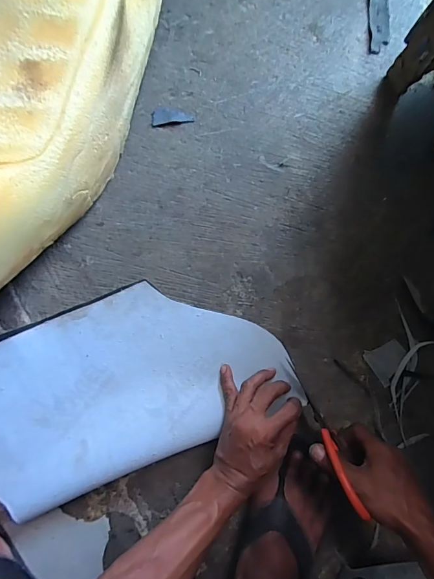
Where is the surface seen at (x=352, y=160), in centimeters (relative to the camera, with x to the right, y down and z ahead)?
(19.7, -18.4, 52.4)

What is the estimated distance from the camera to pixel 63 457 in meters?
0.494

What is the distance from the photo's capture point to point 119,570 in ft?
1.109

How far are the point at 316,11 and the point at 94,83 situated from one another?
335mm

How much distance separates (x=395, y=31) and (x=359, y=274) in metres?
0.355

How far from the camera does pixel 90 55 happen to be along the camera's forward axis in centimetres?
42.9

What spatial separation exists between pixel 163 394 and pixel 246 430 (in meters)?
0.140

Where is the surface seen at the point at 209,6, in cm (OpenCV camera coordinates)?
(-0.7, -38.9, 52.9)

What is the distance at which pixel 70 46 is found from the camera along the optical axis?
419mm

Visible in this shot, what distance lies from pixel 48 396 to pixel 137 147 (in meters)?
0.351

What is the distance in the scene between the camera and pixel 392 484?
1.252 ft

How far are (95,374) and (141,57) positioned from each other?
0.408m

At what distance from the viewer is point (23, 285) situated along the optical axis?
530 millimetres

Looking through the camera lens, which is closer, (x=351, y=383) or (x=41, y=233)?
(x=41, y=233)

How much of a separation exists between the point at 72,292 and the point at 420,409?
0.511m

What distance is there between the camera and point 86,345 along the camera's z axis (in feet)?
1.714

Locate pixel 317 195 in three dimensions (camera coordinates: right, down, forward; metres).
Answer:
(0.144, -0.133, 0.523)

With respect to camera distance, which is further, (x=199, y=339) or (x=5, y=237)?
(x=199, y=339)

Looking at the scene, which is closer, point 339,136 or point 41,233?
point 41,233

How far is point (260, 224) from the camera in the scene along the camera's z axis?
52.5cm

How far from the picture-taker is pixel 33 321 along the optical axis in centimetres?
53.0
